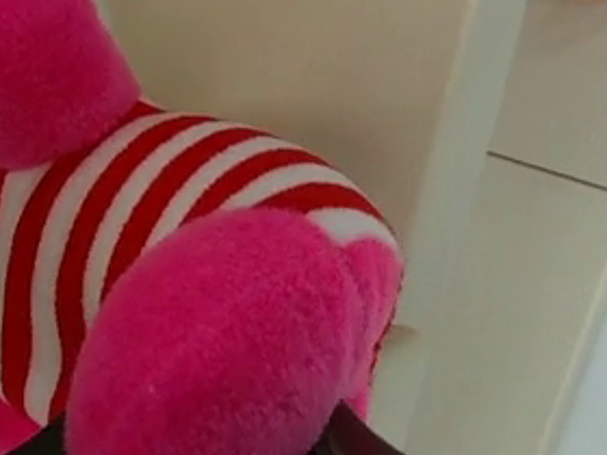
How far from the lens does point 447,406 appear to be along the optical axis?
422mm

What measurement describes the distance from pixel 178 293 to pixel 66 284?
0.051 meters

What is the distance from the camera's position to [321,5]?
17.9cm

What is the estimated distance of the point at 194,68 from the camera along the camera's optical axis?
0.656 ft

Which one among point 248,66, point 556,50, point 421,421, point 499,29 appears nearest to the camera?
point 499,29

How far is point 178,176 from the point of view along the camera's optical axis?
0.138 m

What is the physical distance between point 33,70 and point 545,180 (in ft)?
0.910

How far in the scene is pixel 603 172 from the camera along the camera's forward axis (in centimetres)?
36.1

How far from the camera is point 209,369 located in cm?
9.4

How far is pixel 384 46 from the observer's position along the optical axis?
0.173 meters

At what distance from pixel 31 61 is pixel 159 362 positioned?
0.226 ft

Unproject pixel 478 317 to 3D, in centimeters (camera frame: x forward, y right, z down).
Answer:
(40.4, 8.0, 4.2)

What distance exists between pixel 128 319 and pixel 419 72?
0.309 ft

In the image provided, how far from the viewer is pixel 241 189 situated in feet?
0.436

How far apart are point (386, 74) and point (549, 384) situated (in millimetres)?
257

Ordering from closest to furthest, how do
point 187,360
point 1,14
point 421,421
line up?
point 187,360, point 1,14, point 421,421

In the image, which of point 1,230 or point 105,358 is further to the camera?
point 1,230

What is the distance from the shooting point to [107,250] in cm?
13.7

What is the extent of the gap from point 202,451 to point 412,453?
36.2cm

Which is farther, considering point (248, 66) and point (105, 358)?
point (248, 66)

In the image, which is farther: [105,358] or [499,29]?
[499,29]

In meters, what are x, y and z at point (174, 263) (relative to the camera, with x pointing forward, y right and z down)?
(0.102, -0.016, 0.004)

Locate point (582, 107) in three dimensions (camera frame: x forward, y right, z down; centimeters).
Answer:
(36.0, 11.1, -4.8)
